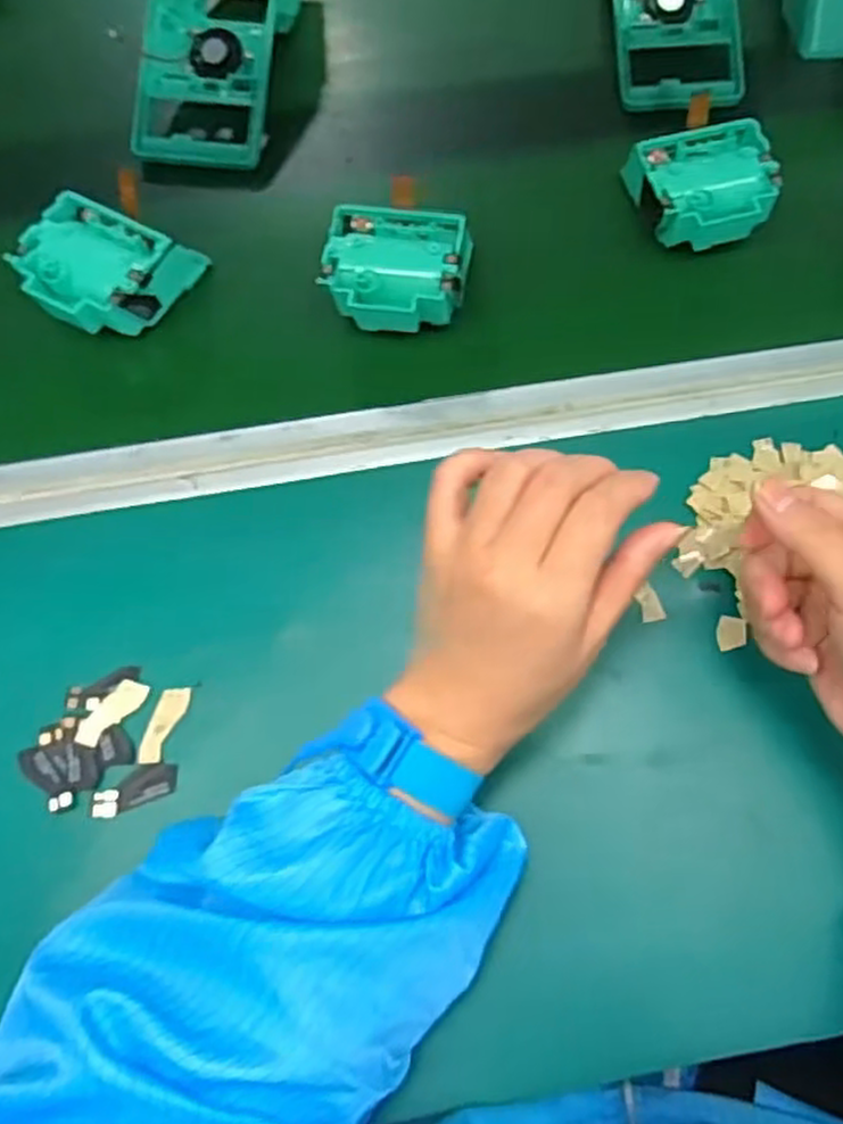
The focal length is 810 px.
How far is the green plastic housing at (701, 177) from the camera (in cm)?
47.9
